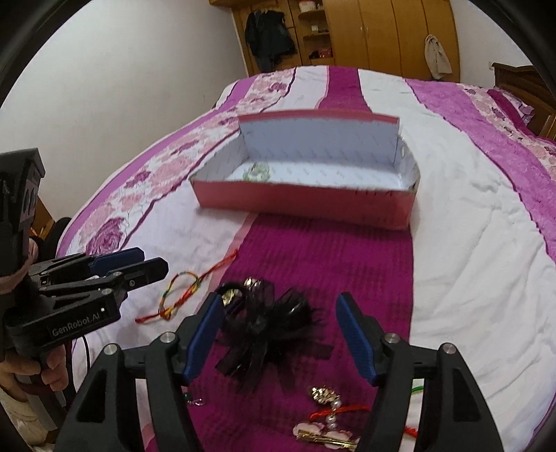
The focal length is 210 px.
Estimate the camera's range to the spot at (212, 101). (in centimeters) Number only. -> 207.5
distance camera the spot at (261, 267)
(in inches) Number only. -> 7.8
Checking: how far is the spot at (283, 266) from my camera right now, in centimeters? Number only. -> 19.5
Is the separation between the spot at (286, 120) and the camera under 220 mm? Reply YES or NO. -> NO
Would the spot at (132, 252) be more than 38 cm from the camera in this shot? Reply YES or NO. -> NO
